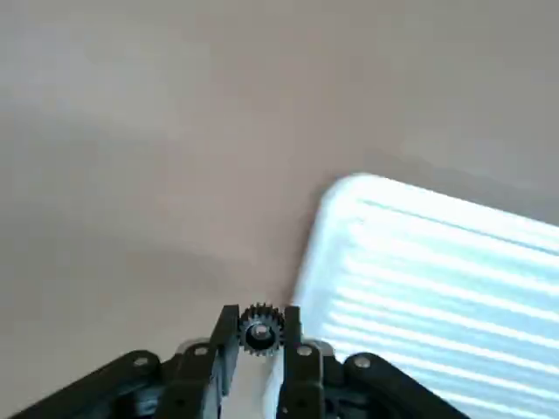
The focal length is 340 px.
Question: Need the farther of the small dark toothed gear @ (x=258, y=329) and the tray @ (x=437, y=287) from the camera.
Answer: That would be the tray.

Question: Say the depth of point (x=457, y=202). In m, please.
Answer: I'd estimate 0.231 m.

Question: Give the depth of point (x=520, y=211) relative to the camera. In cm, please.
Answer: Maybe 24.4 cm.

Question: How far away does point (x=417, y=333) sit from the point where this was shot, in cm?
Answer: 25.0 cm, roughly.

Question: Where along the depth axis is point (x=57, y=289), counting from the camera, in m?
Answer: Maybe 0.237 m.

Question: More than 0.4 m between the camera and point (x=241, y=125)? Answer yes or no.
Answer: no

